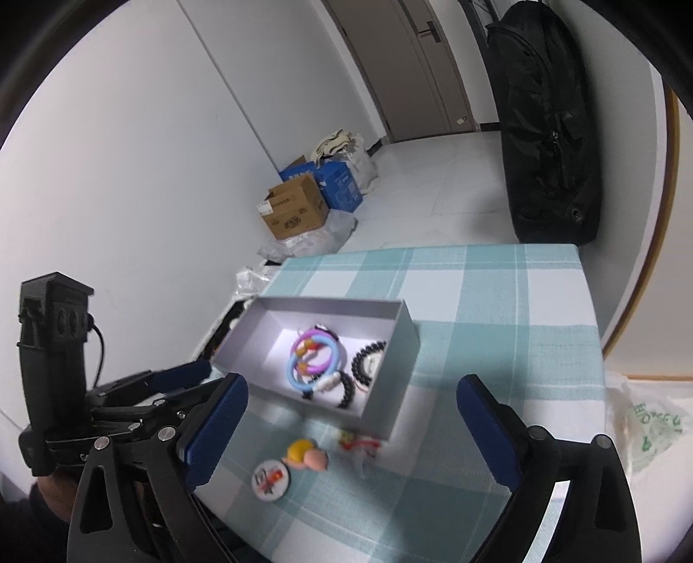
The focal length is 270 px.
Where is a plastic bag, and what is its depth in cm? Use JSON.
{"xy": [330, 237], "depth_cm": 117.1}
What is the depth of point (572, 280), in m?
0.21
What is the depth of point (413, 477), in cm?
16.1
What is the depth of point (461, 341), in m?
0.23
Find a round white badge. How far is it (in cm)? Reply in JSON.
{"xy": [270, 476], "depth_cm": 19.2}
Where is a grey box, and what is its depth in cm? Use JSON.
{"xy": [254, 351], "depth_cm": 29.3}
